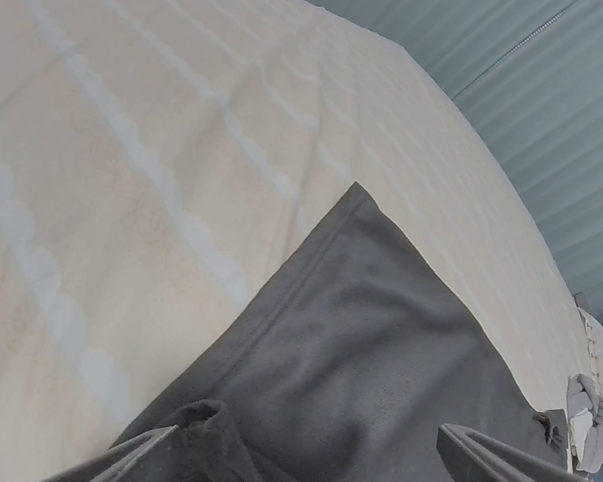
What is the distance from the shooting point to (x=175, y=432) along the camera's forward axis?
0.256ft

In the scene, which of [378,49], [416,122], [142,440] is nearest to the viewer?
[142,440]

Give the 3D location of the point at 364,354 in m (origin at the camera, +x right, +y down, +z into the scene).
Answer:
(0.038, 0.067, 0.155)

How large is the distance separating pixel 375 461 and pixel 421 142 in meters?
0.46

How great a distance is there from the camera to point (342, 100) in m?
0.34

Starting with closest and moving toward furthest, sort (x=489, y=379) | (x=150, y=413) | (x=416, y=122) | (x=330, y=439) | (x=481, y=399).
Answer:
(x=150, y=413) < (x=330, y=439) < (x=481, y=399) < (x=489, y=379) < (x=416, y=122)

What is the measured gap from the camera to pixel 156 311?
116 mm

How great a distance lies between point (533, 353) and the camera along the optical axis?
35.3 centimetres

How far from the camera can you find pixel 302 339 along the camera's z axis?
0.451 feet

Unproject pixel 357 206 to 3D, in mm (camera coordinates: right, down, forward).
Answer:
(43, -27, 218)

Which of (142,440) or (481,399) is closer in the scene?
(142,440)

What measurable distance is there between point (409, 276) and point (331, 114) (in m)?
0.19

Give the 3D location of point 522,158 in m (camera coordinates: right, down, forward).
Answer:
(1.086, -0.459, 1.170)

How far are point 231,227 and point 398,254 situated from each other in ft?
0.44

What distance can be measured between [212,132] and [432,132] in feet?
1.59

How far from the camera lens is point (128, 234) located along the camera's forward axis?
0.13m

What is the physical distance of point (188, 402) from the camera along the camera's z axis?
0.323 ft

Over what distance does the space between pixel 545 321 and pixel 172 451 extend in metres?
0.71

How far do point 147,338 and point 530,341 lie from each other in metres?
0.53

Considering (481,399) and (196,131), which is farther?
(481,399)

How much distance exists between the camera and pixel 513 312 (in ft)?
1.19

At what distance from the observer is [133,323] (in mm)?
108
